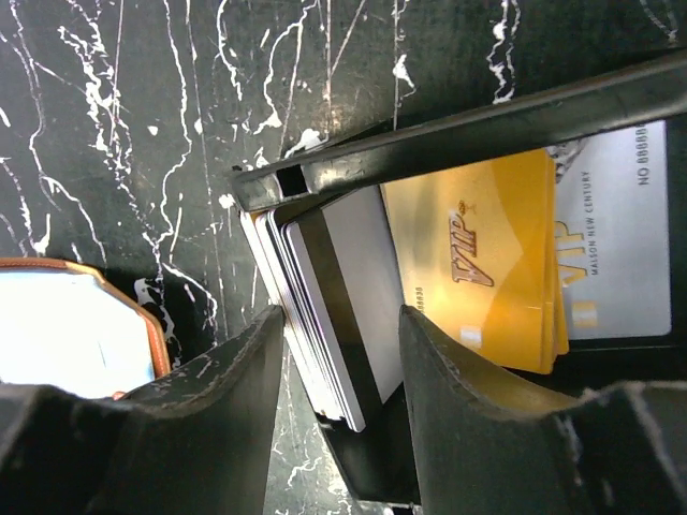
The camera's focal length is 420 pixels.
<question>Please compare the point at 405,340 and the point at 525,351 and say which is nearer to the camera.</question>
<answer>The point at 405,340</answer>
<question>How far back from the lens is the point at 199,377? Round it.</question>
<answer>8 centimeters</answer>
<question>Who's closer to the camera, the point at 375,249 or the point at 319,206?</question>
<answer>The point at 319,206</answer>
